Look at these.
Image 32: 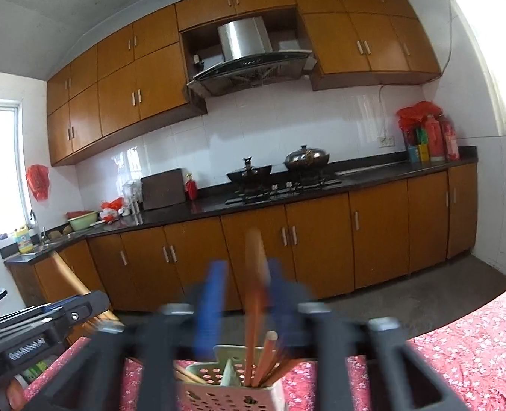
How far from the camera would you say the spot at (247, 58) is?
About 123 centimeters
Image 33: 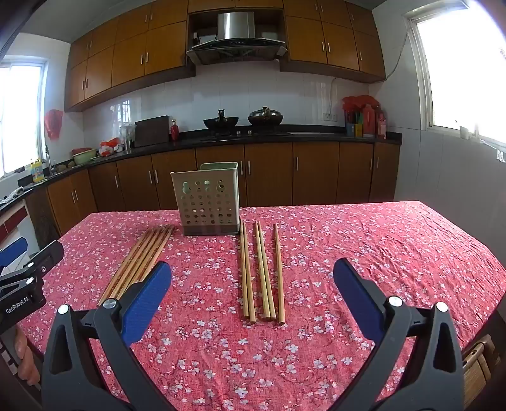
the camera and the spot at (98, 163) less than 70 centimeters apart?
No
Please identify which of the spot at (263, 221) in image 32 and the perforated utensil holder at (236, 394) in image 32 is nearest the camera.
The perforated utensil holder at (236, 394) in image 32
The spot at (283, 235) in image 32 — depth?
About 132 centimeters
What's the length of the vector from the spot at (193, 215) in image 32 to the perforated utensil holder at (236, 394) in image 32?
About 123 centimeters
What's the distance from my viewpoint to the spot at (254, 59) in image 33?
About 160 centimeters
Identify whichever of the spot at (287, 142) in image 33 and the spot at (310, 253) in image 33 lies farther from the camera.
The spot at (287, 142) in image 33
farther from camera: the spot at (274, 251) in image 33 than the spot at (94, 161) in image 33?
No
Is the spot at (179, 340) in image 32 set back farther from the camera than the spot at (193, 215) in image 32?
No
